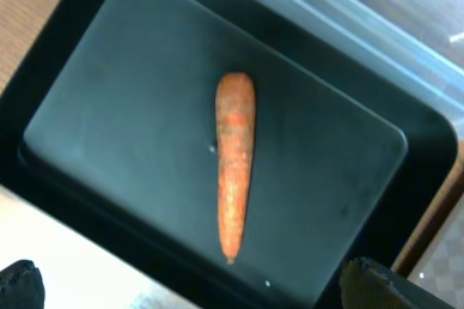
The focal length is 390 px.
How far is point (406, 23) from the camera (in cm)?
28.5
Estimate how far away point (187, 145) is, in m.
0.282
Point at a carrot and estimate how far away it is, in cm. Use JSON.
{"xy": [236, 95], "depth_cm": 25.8}
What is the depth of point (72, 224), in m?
0.253
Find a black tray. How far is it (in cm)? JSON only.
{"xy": [95, 143], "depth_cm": 28.2}
